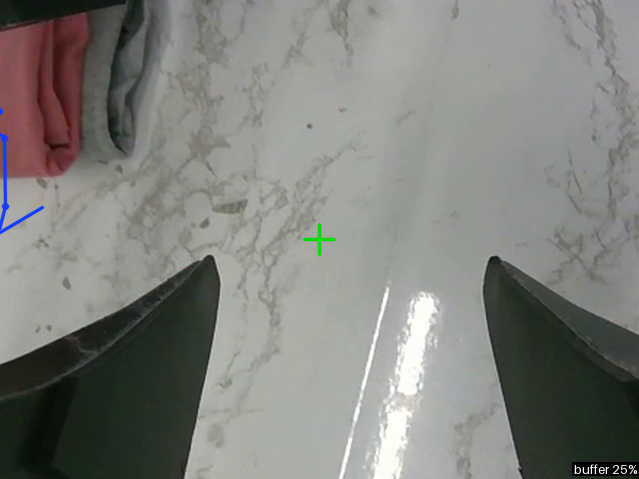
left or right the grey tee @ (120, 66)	left
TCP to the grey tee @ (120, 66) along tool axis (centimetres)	25
